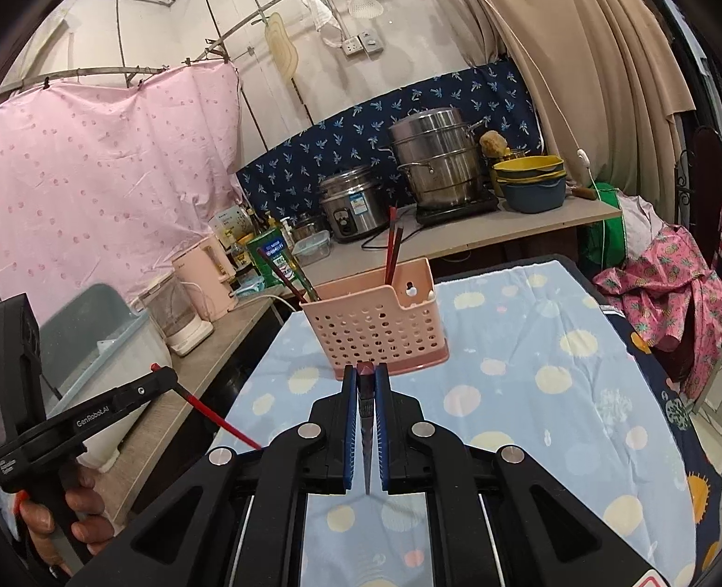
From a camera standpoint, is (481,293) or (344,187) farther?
(344,187)

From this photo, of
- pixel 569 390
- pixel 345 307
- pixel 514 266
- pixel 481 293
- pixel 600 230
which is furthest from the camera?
pixel 600 230

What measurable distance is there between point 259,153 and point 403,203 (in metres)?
0.807

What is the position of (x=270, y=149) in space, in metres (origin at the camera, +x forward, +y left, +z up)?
(1.226, 0.442, 0.698)

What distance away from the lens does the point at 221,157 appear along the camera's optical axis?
116.5cm

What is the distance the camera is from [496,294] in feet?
1.631

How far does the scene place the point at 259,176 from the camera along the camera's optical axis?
4.302ft

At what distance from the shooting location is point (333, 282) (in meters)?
0.440

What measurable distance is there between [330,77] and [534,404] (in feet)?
4.817

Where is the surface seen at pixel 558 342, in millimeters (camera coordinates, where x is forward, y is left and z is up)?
(337, -281, -67)

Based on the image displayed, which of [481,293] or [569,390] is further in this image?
[481,293]

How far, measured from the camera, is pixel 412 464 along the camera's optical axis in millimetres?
65

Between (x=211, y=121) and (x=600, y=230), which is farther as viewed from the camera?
(x=211, y=121)

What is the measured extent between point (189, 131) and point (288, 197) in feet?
2.015

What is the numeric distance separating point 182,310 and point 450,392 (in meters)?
0.888

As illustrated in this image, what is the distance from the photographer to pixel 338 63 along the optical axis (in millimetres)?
1051

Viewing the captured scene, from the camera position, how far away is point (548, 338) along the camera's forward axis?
1.153 ft

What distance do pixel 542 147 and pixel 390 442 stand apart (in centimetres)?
122.9

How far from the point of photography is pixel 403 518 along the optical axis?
22.1 cm

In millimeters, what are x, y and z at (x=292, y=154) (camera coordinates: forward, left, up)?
(1222, 324, 656)

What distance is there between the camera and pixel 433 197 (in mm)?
879

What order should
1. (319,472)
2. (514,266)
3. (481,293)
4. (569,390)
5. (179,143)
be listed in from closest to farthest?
(319,472) → (569,390) → (481,293) → (514,266) → (179,143)

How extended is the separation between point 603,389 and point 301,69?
5.231 feet
